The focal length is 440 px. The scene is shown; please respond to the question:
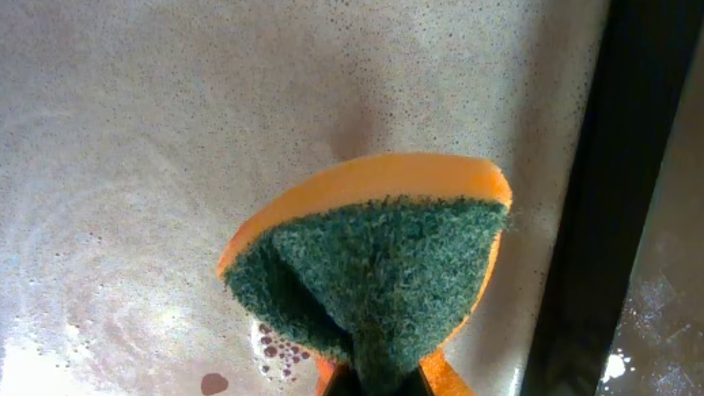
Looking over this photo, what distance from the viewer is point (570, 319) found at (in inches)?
4.73

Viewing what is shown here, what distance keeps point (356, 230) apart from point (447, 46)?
0.068 m

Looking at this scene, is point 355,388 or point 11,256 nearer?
point 355,388

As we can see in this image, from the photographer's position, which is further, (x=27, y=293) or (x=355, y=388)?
(x=27, y=293)

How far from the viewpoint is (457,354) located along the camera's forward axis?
5.32 inches

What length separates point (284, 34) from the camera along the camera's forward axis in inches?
4.56

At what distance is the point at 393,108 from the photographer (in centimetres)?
12.0

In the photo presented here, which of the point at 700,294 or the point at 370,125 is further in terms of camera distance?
the point at 700,294

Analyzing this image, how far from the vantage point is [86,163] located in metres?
0.121

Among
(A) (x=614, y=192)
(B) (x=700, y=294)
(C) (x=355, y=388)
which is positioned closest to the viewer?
(C) (x=355, y=388)

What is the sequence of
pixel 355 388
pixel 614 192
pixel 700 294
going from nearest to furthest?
pixel 355 388 < pixel 614 192 < pixel 700 294

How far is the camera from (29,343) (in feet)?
0.427

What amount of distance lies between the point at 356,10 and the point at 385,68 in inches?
0.63

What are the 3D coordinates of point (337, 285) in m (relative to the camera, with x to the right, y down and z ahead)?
(-0.002, 0.015, 0.078)

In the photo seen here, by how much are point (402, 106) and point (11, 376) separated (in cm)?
13.6

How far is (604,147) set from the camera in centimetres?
11.5

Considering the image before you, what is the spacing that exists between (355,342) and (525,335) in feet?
0.248

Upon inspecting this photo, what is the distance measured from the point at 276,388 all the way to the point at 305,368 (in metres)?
0.011

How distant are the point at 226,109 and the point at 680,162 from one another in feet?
0.460

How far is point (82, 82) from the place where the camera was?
117mm

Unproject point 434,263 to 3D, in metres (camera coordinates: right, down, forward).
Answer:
(0.014, 0.011, 0.074)

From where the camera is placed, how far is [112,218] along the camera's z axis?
12.4 cm

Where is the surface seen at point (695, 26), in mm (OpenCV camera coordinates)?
(78, -39, 95)
